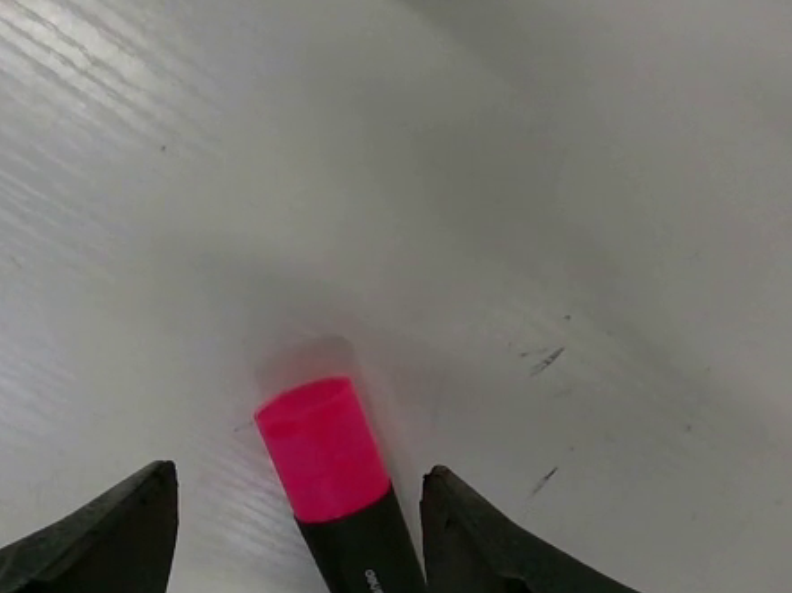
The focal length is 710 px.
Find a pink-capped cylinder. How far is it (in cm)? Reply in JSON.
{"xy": [318, 438], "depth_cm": 17.3}
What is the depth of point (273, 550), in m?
0.203
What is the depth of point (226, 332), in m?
0.177
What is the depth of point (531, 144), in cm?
16.5
